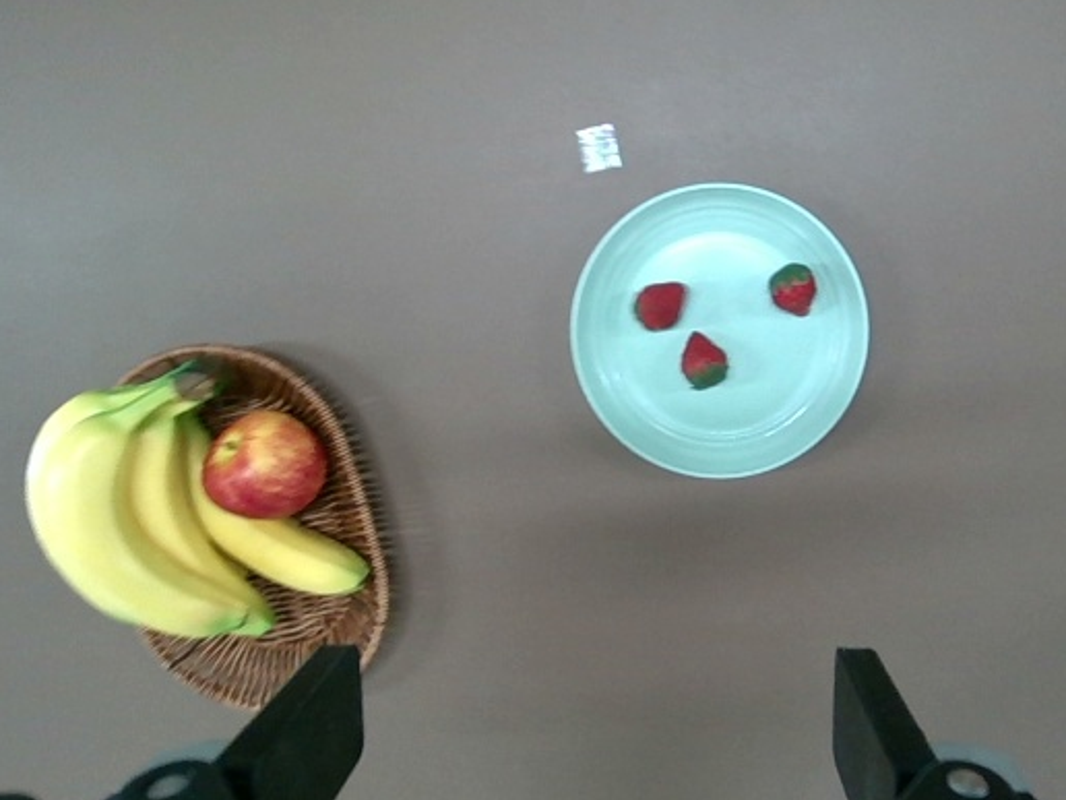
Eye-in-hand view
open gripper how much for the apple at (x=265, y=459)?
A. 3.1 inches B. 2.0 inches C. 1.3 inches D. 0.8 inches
A.
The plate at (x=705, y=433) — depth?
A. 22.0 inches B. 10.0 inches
A.
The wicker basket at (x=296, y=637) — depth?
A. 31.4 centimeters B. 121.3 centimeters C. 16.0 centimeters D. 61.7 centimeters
D.
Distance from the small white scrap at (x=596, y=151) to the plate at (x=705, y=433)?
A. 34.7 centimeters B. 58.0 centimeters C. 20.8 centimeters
C.
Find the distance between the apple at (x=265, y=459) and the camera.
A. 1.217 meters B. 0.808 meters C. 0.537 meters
C.
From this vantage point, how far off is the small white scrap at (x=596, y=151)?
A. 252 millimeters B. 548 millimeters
B.
